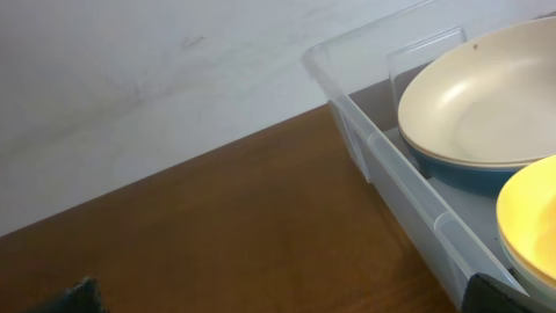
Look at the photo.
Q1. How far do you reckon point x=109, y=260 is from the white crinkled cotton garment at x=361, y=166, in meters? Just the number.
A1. No white crinkled cotton garment visible.

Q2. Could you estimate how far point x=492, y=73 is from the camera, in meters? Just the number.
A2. 0.396

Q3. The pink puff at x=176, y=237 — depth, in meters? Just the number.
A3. Can't see any pink puff.

